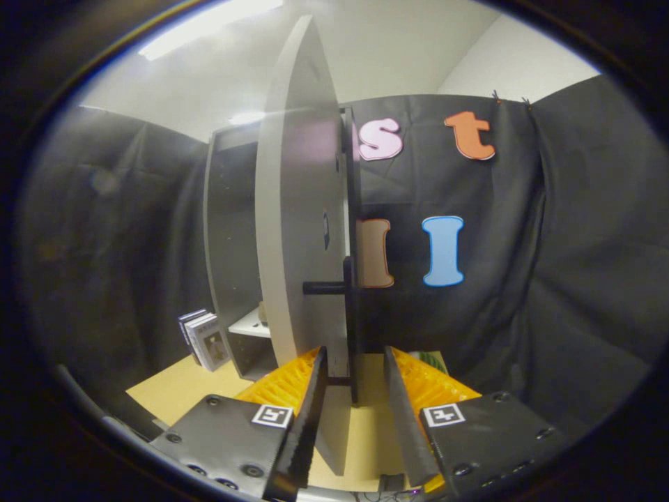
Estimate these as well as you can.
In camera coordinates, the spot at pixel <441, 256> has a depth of 78.6 centimetres.
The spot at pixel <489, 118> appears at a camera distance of 60.7 centimetres.
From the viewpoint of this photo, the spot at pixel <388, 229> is 84.7 centimetres away.
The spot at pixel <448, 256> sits 77.5 centimetres from the camera.
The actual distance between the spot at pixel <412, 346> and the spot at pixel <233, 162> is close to 105.8 centimetres.
